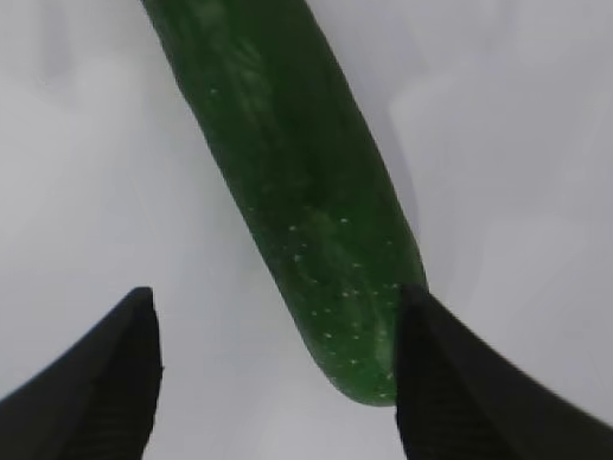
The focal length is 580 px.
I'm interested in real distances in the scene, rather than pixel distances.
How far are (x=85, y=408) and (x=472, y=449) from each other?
0.053 meters

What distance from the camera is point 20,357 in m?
0.159

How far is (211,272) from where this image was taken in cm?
17.5

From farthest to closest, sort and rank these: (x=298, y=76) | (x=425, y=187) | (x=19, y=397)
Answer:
(x=425, y=187) → (x=298, y=76) → (x=19, y=397)

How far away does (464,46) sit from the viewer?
0.642 ft

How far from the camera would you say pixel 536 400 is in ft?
0.266

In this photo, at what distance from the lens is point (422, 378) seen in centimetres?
10.5

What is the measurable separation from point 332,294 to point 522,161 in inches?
3.88

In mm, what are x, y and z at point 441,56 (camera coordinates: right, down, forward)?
(45, -58, 193)

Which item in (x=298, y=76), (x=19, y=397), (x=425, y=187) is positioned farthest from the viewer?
(x=425, y=187)

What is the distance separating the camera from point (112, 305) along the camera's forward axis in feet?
0.545

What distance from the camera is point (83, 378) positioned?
0.085m

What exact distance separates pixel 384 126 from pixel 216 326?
8.3 centimetres

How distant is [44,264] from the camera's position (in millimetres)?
158

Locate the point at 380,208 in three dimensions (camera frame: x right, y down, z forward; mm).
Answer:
(19, -6, 154)

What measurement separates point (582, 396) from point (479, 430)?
182 millimetres

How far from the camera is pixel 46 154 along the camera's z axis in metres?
0.154

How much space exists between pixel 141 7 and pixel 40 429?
123 millimetres

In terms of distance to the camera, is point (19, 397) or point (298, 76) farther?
point (298, 76)

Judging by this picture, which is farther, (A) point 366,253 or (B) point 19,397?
(A) point 366,253

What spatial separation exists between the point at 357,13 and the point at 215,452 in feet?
0.471

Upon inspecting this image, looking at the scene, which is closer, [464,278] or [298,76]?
[298,76]

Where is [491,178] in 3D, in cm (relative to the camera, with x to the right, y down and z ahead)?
(6.5, -1.8, 20.7)
